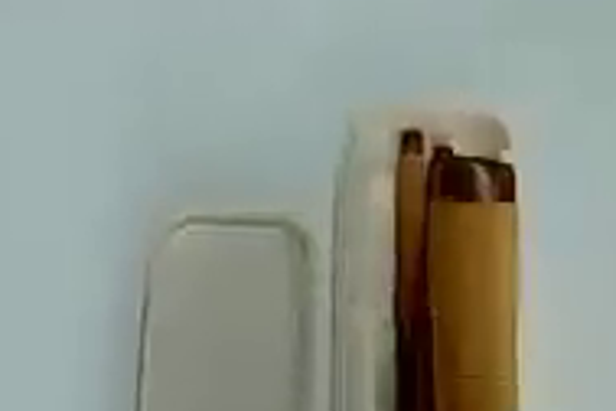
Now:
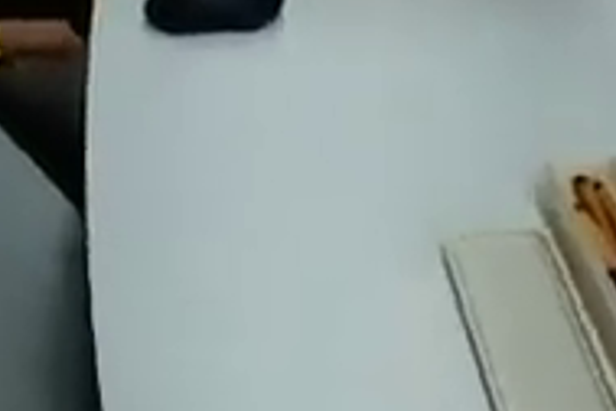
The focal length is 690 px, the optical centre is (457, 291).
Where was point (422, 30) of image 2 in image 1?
out of view
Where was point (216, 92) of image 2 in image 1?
out of view
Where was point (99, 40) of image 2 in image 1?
out of view
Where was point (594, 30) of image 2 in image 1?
out of view
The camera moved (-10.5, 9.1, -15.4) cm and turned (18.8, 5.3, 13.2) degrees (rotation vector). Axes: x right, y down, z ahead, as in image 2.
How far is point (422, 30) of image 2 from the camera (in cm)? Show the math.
In image 1: out of view, so can't triangulate
Depth ≈ 46.9 cm
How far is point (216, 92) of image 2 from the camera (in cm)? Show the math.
In image 1: out of view, so can't triangulate
Depth ≈ 39.5 cm
